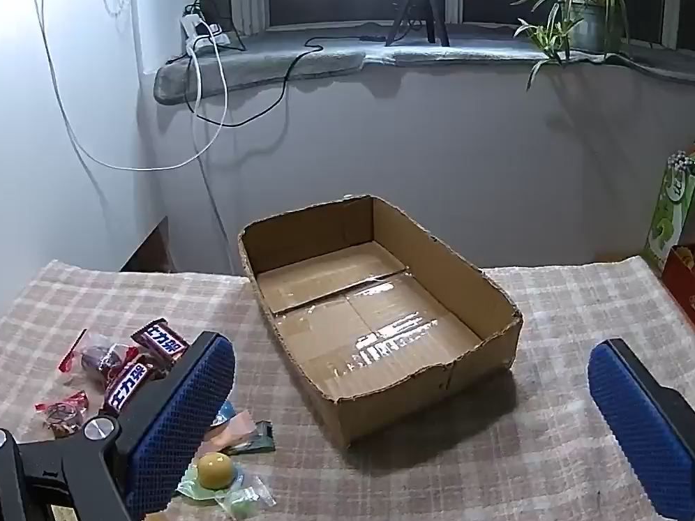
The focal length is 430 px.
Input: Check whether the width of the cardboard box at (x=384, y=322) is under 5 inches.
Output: Nope
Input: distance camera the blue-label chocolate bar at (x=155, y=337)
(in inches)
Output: 13 inches
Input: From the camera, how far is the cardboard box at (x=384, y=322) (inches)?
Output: 15 inches
